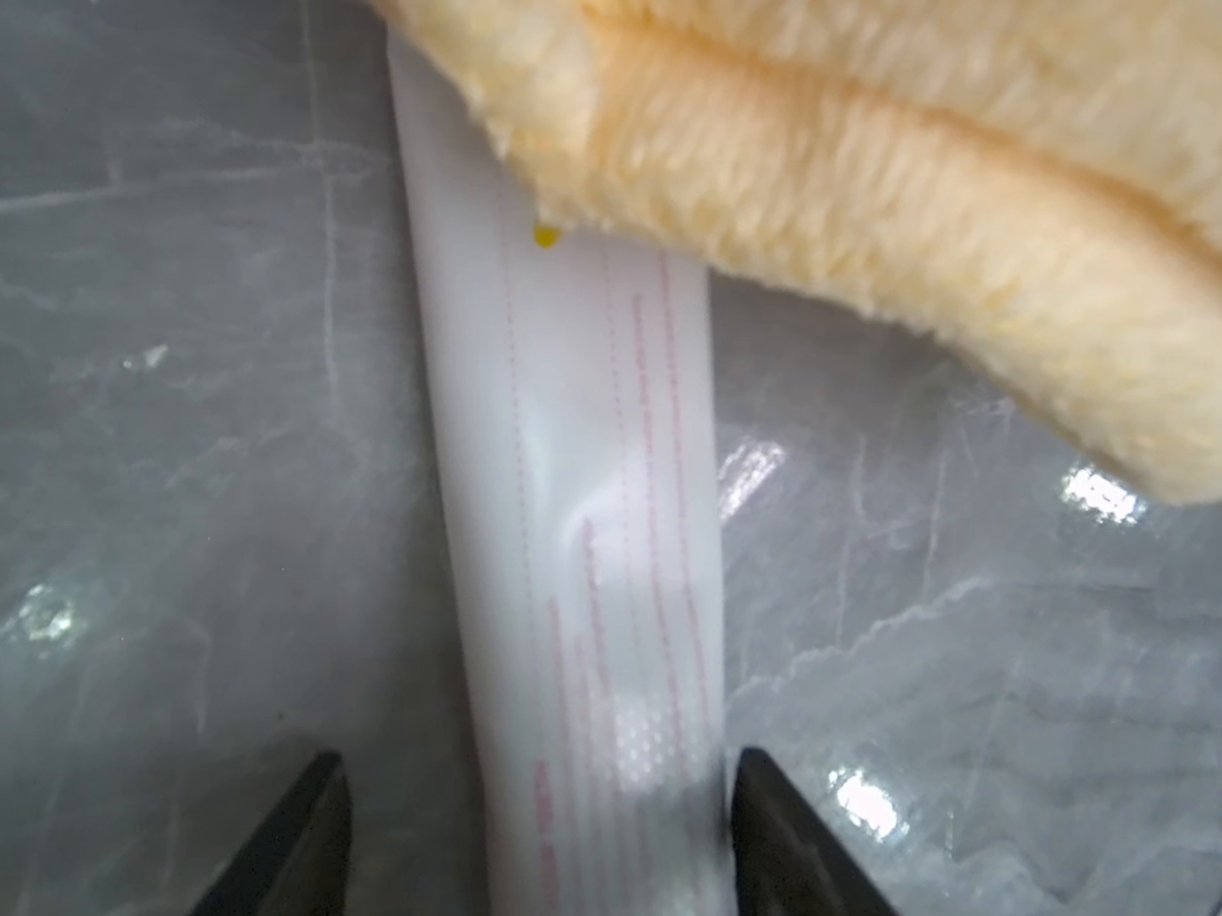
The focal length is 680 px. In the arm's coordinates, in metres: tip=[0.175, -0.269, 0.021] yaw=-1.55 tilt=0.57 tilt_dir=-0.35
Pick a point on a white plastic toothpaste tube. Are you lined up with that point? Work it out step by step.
White plastic toothpaste tube: pixel (576, 427)
Going straight down, the gripper lands at: (537, 757)
Error right in the picture ~ 0.002 m
Error up in the picture ~ 0.047 m
Picture right, in the arm's axes = (cos(yaw), sin(yaw)) = (cos(-1.55), sin(-1.55)) = (0.021, -1.000)
Picture up, in the arm's axes = (-sin(yaw), cos(yaw)) = (1.000, 0.021)
Move = error right * picture right + error up * picture up = 0.002 * (0.021, -1.000) + 0.047 * (1.000, 0.021) = (0.047, -0.001) m
Target = tip + move = (0.175, -0.269) + (0.047, -0.001) = (0.222, -0.270) m
Distance to move = sqrt(0.047**2 + (-0.001)**2) = 0.047 m
Lined up (within 0.02 m)? 0.047 >= 0.02, so no
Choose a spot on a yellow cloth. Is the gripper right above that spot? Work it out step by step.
Yellow cloth: pixel (1084, 84)
Going straight down, the gripper lands at: (537, 757)
Error right in the picture ~ 0.031 m
Error up in the picture ~ 0.071 m
Picture right, in the arm's axes = (cos(yaw), sin(yaw)) = (cos(-1.55), sin(-1.55)) = (0.021, -1.000)
Picture up, in the arm's axes = (-sin(yaw), cos(yaw)) = (1.000, 0.021)
Move = error right * picture right + error up * picture up = 0.031 * (0.021, -1.000) + 0.071 * (1.000, 0.021) = (0.072, -0.030) m
Target = tip + move = (0.175, -0.269) + (0.072, -0.030) = (0.247, -0.299) m
Distance to move = sqrt(0.072**2 + (-0.030)**2) = 0.078 m
Lined up (within 0.02 m)? 0.078 >= 0.02, so no
